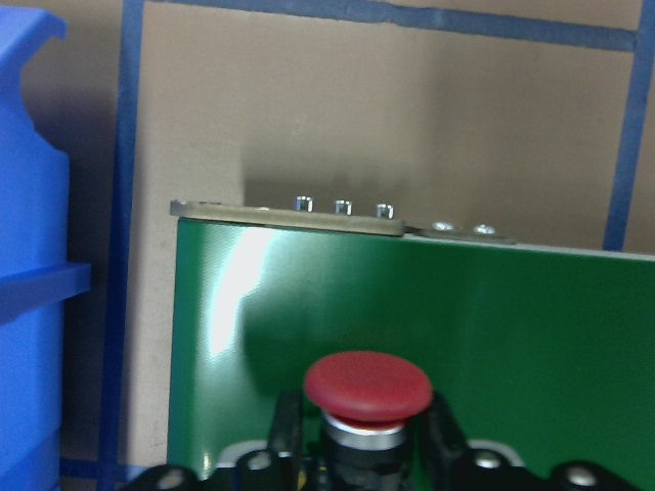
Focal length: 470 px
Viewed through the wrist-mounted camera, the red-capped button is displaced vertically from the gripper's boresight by 1.9 centimeters up.
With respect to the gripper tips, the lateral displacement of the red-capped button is 0.2 centimeters to the left.
